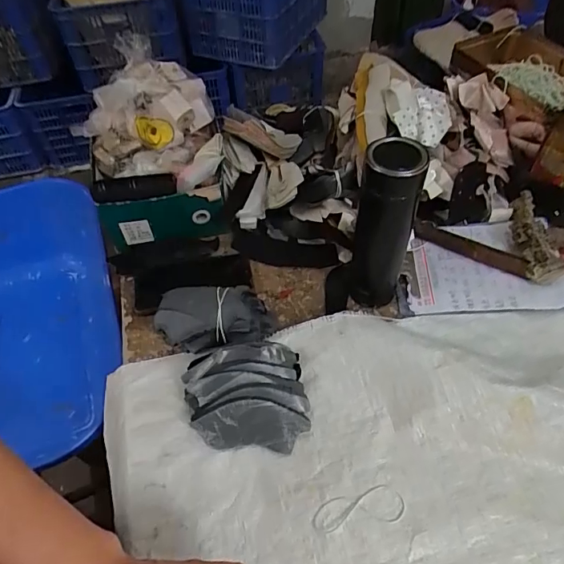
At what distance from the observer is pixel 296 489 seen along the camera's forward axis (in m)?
0.462

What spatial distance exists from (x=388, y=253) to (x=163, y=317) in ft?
0.931

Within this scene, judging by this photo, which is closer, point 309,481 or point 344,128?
point 309,481

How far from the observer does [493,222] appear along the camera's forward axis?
0.669 m

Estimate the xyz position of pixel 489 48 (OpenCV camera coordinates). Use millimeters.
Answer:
(375, -423, 810)

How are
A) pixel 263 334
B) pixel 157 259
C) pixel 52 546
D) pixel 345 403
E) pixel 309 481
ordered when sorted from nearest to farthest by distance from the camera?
pixel 52 546 < pixel 309 481 < pixel 345 403 < pixel 263 334 < pixel 157 259

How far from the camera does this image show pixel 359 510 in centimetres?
44.7

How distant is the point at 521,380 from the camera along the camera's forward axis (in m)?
0.496

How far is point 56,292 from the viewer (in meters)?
0.955

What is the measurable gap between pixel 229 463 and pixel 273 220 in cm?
36.4

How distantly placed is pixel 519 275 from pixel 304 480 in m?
0.388

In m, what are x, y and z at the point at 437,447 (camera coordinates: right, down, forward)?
(0.169, 0.179, 0.485)

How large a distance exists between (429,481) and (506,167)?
486mm

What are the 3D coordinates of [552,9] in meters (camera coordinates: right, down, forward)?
(0.442, -0.446, 0.731)

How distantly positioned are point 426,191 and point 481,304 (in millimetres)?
179

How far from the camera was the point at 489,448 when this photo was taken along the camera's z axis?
478 mm

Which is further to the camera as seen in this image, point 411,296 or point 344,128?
point 344,128

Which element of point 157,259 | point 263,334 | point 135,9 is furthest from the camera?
point 135,9

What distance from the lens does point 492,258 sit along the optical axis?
61.5 cm

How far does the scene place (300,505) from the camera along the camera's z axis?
0.451 metres

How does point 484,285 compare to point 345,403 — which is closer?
point 345,403

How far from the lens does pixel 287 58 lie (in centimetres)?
198.7

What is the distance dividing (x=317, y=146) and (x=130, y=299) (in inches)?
15.01
